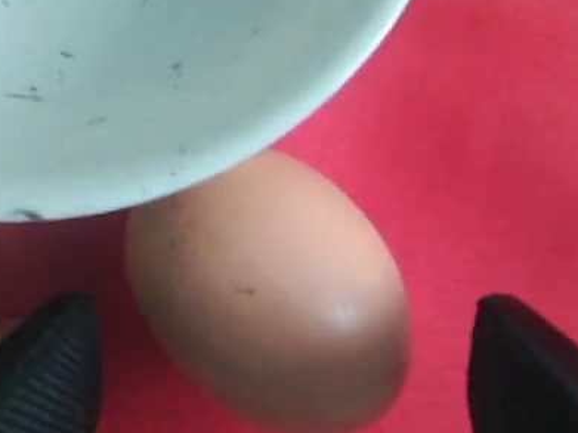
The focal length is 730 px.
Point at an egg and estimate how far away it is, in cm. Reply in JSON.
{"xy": [266, 284], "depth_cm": 11.2}
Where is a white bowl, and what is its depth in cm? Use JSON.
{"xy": [73, 14], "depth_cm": 15.2}
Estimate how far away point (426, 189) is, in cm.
15.0
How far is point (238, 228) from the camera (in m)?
0.114
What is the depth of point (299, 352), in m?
0.111
